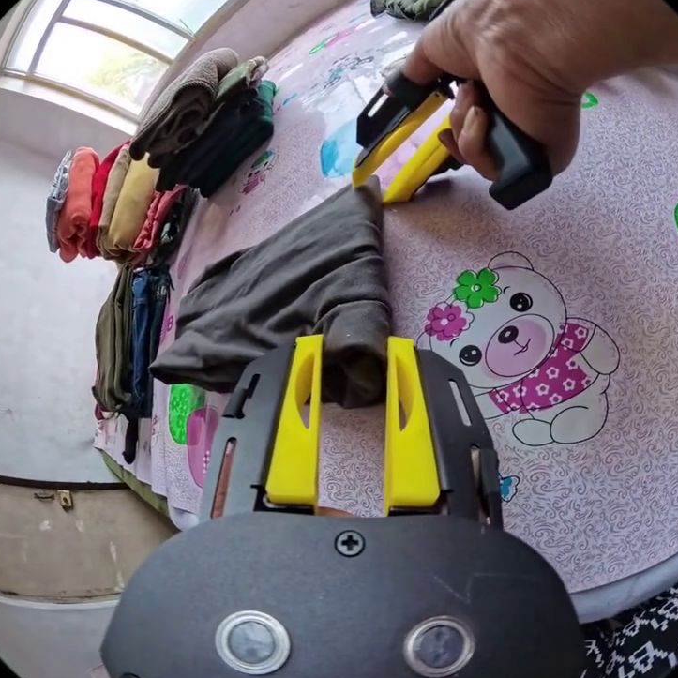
Between the spot at (203, 443) and the spot at (217, 170), the one more in the foreground is the spot at (203, 443).
From the viewpoint, the spot at (470, 233) is farther than the spot at (302, 489) by approximately 6.3 in.
The distance from the spot at (533, 321) to the spot at (203, 443) is 19.1 in.
In this image, the depth of the spot at (536, 259) is roughly 7.1 in.
By my estimate, the spot at (439, 178) is 10.1 in from the camera.
